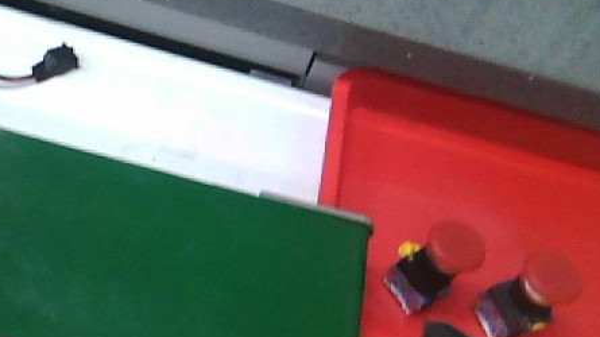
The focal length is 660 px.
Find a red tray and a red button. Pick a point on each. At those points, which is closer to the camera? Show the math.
Red tray: pixel (421, 155), depth ≈ 56.9 cm
Red button: pixel (456, 250), depth ≈ 43.0 cm
Comparison: 43.0 < 56.9
Answer: red button
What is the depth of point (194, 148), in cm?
53.4
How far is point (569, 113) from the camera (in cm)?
53.3
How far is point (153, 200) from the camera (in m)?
0.423
